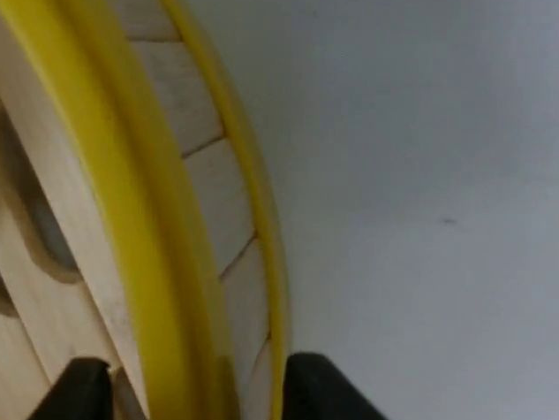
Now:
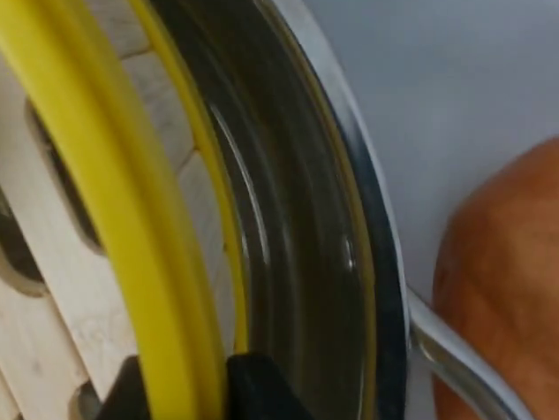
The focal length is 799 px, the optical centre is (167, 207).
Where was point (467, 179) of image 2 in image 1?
out of view
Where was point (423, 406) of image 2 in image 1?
out of view
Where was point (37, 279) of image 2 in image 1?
moved
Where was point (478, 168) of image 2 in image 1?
out of view
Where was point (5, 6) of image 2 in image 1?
moved
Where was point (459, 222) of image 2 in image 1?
out of view
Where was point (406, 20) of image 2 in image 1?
out of view
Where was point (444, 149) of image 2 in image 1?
out of view
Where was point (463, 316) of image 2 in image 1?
out of view
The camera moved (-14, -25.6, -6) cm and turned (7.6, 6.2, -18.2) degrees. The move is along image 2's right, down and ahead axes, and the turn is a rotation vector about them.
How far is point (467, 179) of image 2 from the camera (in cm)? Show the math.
Match in image 1: out of view, so can't triangulate
Depth by eye: about 22.8 cm
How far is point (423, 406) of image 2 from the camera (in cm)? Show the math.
Match in image 1: out of view, so can't triangulate
Depth by eye: about 22.5 cm
